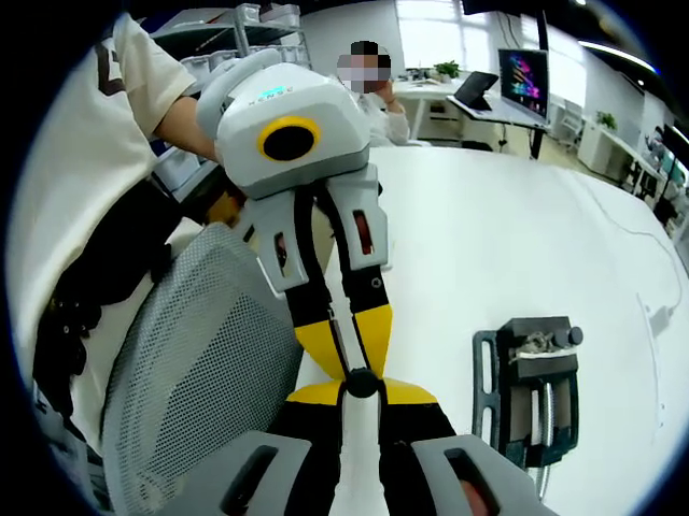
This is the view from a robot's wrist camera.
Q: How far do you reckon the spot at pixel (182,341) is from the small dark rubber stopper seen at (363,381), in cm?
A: 17.1 centimetres
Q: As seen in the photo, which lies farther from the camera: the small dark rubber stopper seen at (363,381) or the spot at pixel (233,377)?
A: The spot at pixel (233,377)
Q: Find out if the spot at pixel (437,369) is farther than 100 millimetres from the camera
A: Yes
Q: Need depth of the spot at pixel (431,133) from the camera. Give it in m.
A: 2.445 metres
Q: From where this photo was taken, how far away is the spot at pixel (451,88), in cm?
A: 145.2 centimetres
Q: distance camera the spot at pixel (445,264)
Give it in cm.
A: 27.9 centimetres
